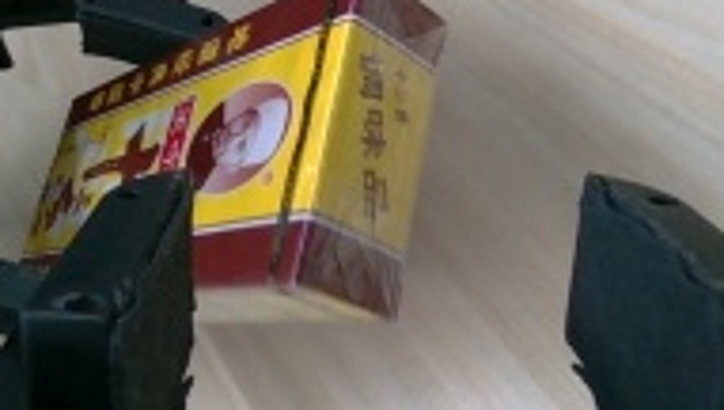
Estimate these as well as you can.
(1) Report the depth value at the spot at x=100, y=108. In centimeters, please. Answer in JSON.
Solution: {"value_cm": 19.8}
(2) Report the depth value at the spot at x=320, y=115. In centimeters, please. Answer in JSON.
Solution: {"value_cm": 13.6}
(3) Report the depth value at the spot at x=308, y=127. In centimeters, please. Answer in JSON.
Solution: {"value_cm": 13.7}
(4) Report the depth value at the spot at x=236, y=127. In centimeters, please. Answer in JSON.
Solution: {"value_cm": 15.2}
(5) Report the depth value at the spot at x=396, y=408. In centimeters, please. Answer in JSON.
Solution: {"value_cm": 19.6}
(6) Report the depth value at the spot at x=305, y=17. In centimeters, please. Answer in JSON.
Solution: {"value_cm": 14.8}
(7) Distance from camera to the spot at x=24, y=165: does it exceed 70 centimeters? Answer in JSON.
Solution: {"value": false}
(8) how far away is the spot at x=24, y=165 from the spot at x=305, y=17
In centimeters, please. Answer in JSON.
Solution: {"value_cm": 21.7}
